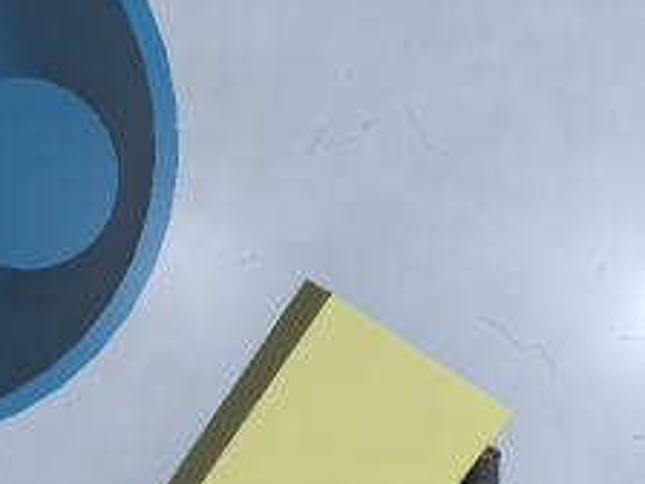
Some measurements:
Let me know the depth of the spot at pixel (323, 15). Roughly 18.5 cm
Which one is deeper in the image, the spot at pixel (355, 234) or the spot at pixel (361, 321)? The spot at pixel (355, 234)
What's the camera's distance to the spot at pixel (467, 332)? Roughly 20.0 cm
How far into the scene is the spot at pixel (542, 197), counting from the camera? Roughly 20.2 cm
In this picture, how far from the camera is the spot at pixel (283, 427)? Roughly 15.8 cm
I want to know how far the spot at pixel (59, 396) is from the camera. Roughly 17.3 cm
